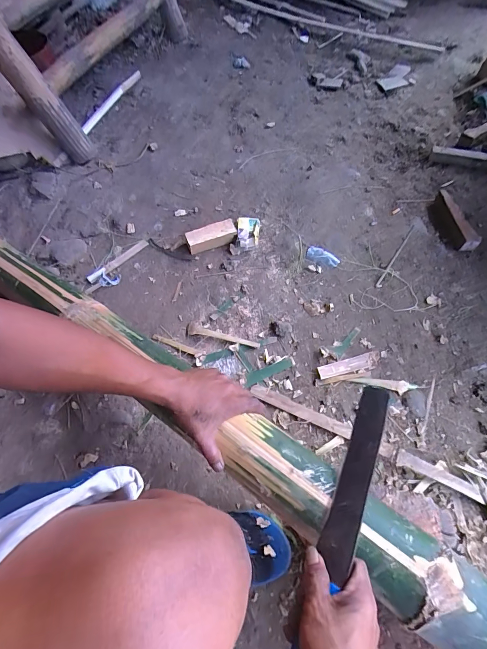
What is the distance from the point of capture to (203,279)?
86.4cm

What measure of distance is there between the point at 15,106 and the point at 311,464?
121.3 cm

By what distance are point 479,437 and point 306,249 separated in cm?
56.3

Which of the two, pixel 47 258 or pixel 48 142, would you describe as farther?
pixel 48 142

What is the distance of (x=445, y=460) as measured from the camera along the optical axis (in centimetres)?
63.7

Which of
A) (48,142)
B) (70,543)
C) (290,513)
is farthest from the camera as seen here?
(48,142)

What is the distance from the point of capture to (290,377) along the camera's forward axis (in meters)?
0.735

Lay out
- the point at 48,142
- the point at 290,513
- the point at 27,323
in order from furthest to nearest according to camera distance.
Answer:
the point at 48,142 → the point at 290,513 → the point at 27,323

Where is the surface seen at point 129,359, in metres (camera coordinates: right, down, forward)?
(-0.135, 0.041, 0.406)

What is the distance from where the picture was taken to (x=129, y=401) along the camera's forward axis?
701 millimetres

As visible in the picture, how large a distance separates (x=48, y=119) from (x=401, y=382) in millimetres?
1140

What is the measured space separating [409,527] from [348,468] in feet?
0.314

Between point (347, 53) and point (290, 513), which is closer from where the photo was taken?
point (290, 513)

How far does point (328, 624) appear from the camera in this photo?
29.3 cm

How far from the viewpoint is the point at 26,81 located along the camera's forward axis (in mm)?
865

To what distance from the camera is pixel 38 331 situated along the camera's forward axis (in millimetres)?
314

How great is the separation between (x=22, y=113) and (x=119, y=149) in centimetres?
26.6

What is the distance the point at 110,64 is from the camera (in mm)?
1443

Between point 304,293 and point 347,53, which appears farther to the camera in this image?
point 347,53

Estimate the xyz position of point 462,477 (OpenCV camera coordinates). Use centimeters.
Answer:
(39.2, 27.4, 61.2)

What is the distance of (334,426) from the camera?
2.185ft

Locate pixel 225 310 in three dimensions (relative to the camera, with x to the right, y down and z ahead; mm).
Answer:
(-43, -33, 806)

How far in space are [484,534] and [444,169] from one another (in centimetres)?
110.0
